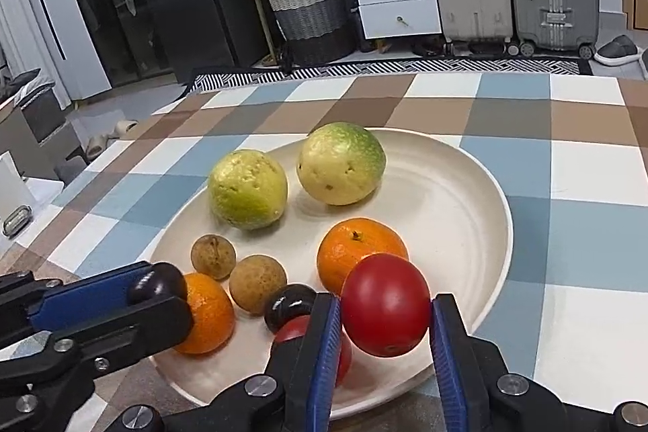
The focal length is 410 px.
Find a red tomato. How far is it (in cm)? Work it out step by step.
Location: (384, 293)
Edge pixels: (385, 253), (385, 357)
Size in pixels = 357 − 253 = 104 px
Physical size ≈ 3.3 cm
Distance from the camera = focal length × physical size ÷ size in pixels = 410 × 3.3 ÷ 104 = 13.0 cm
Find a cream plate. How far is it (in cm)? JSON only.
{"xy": [440, 199], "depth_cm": 25.6}
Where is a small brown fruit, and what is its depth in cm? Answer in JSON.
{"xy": [257, 277], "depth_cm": 20.2}
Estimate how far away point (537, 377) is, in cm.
16.2
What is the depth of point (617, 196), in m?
0.238
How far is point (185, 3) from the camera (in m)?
1.972
